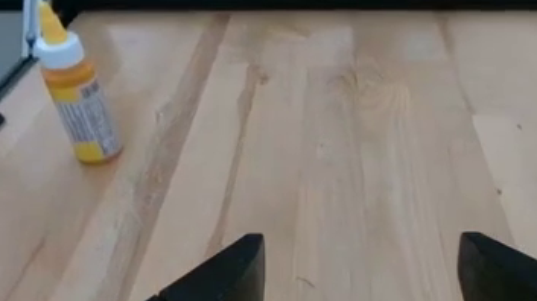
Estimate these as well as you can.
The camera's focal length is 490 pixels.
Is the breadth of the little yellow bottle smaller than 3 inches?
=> Yes
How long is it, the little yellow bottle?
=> Estimated 4.7 inches.
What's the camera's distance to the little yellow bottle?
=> It's about 13.1 inches away.
